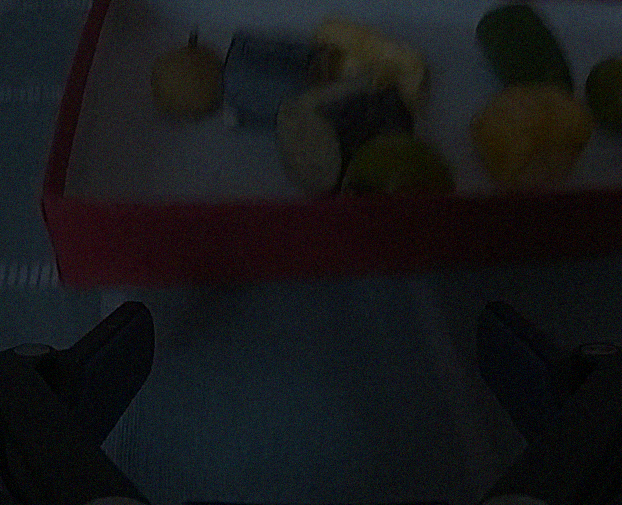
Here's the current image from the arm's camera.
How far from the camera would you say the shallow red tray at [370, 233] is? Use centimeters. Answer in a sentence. The depth is 18.6 cm.
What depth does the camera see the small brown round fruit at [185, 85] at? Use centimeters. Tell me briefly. About 24.0 cm from the camera.
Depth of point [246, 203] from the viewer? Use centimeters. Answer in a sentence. Its depth is about 17.2 cm.
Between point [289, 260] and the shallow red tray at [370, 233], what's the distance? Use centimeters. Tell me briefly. ~2.4 cm
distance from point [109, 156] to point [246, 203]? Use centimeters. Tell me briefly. About 8.4 cm apart.
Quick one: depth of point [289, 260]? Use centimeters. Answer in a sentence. Point [289, 260] sits about 19.0 cm away.
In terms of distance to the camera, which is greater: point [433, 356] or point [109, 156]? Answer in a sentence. Point [109, 156] is the more distant one.
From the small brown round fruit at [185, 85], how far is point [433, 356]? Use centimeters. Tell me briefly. Approximately 13.2 cm.
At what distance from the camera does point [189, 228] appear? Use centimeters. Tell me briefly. Close to 17.5 cm.
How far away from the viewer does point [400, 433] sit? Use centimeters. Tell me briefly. Close to 16.3 cm.
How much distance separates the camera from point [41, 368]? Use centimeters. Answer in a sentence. It's roughly 9.7 cm from the lens.
